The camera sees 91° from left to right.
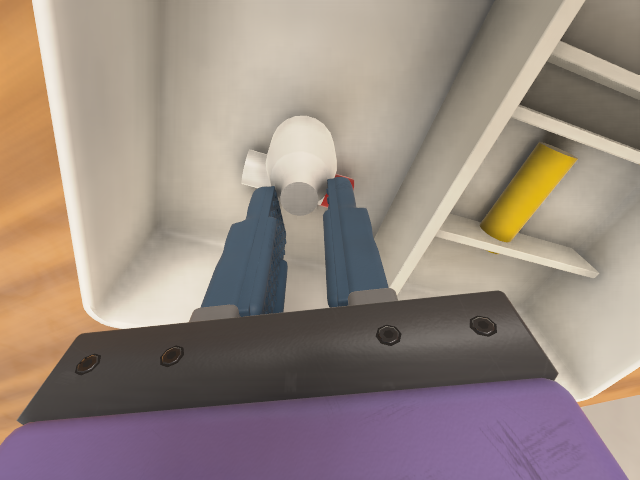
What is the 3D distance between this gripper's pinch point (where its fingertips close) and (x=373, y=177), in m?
0.08

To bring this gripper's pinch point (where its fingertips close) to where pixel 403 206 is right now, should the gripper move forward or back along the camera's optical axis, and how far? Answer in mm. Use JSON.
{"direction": "forward", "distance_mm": 56}

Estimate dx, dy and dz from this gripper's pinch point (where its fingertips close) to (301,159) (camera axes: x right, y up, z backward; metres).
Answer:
(-0.001, 0.019, 0.015)

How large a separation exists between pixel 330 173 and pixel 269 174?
0.03 meters

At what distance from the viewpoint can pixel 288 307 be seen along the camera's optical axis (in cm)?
21.7

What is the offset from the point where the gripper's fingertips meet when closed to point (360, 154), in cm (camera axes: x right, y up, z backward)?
(3.4, 4.1, -5.5)

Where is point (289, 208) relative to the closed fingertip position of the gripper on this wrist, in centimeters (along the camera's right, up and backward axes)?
(-0.6, -0.2, 1.8)

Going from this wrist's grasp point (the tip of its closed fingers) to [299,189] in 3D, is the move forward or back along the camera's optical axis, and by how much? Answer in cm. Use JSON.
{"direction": "back", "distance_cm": 2.3}

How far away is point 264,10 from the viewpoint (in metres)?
0.16

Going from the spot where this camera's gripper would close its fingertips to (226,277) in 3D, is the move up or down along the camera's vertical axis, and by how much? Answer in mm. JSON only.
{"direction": "down", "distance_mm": 27}

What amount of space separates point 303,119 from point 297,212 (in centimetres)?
5.9

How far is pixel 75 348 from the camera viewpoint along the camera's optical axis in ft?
0.22

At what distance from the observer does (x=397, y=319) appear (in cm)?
6.3

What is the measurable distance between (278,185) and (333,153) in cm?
3.4

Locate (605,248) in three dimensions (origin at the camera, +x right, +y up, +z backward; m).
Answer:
(0.218, -0.006, -0.241)

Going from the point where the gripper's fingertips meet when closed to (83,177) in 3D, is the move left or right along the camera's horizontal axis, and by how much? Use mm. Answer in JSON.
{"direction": "left", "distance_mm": 88}

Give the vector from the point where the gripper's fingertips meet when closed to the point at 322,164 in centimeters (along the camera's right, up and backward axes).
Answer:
(0.8, 1.8, 1.2)

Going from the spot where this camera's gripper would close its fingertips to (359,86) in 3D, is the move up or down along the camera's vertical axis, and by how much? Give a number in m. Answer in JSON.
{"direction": "up", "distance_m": 0.074}

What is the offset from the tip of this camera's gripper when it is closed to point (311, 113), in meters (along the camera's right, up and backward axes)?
(0.002, 0.061, -0.040)

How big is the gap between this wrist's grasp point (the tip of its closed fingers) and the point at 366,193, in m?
0.08
